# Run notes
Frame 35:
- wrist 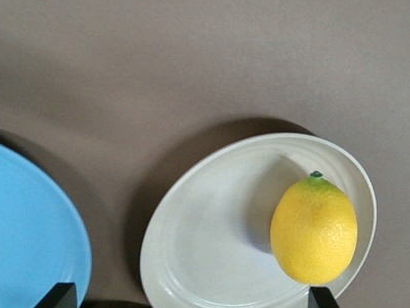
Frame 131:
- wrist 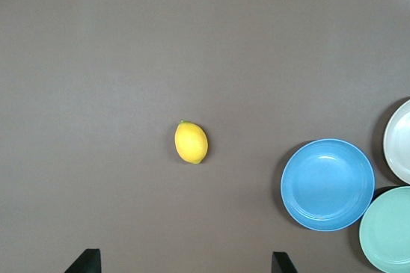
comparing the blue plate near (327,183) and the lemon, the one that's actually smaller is the lemon.
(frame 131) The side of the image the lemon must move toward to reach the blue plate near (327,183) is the right.
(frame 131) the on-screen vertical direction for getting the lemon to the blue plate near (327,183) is down
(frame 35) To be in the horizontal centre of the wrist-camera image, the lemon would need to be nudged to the left.
